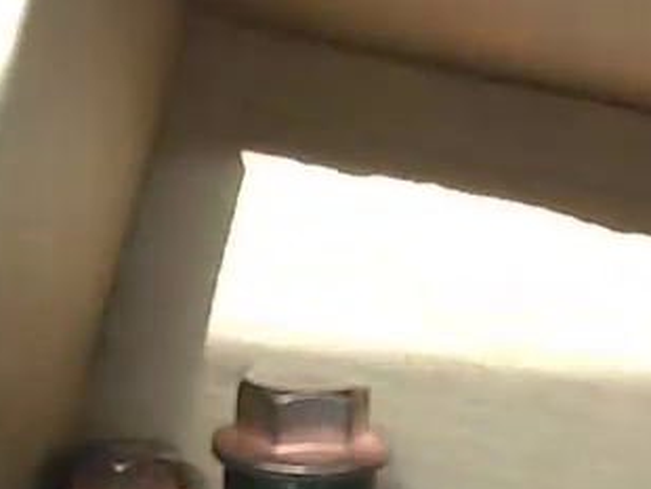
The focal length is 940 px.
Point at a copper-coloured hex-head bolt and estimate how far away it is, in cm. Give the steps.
Pixel: (290, 433)
Edges: (232, 424), (379, 435)
Span in the image = sqrt((379 - 232)**2 + (435 - 424)**2) = 147 px
True span ~ 1.8 cm
Depth = focal length * true span / span in the image = 940 * 1.8 / 147 = 11.5 cm
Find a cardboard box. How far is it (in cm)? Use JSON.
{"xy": [276, 122], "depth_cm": 13.4}
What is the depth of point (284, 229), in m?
0.134
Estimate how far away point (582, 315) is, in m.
0.136
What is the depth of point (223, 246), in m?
0.134
